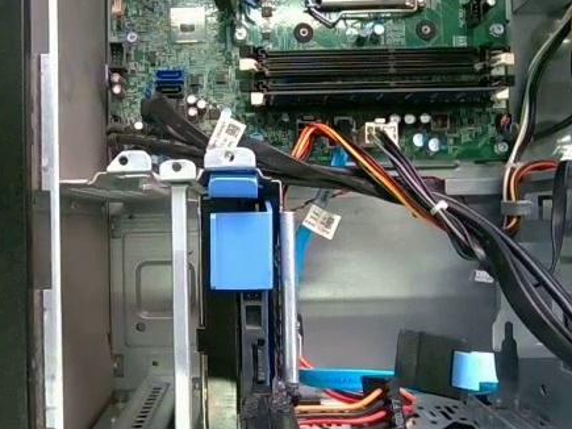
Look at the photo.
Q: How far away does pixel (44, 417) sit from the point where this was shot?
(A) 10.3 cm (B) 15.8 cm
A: B
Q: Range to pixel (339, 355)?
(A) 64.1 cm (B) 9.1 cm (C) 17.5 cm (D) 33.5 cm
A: D
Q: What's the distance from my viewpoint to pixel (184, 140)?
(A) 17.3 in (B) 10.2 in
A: B
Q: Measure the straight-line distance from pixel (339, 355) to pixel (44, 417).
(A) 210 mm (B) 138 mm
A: A
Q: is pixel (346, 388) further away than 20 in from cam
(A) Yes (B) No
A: B
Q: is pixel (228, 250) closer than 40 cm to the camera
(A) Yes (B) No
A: A
